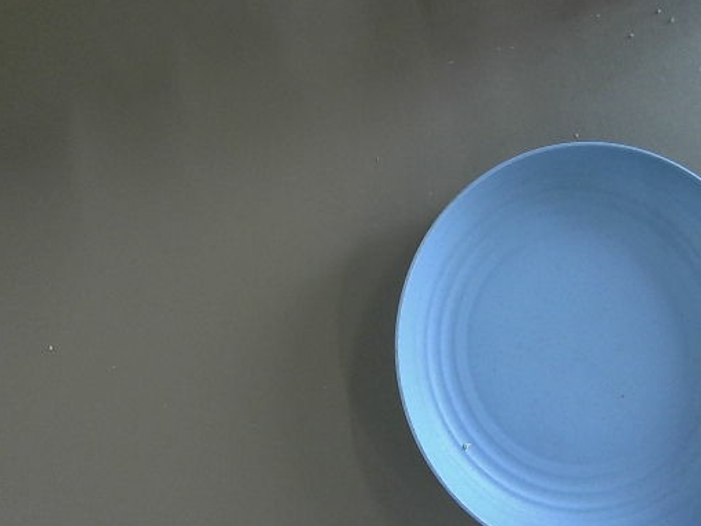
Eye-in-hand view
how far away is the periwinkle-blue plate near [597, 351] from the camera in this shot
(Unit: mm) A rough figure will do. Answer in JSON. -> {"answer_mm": 367}
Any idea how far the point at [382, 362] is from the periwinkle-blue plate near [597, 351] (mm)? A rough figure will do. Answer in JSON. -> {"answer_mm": 125}
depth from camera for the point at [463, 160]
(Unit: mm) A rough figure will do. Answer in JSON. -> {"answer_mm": 374}
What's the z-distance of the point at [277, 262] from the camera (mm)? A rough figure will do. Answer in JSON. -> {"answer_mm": 356}
